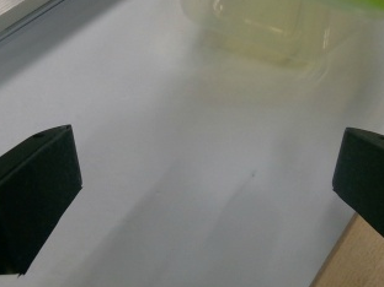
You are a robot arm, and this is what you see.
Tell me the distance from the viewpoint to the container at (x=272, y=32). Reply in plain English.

17.6 centimeters, roughly.

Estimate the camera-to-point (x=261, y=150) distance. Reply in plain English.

Roughly 13.6 centimeters.

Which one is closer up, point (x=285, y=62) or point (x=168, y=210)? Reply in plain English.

It looks like point (x=168, y=210) is nearer.

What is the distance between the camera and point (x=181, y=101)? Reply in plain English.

Roughly 15.6 centimeters from the viewpoint.

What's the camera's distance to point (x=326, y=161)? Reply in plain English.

I'd estimate 13.1 centimeters.

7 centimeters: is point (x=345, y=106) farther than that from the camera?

yes

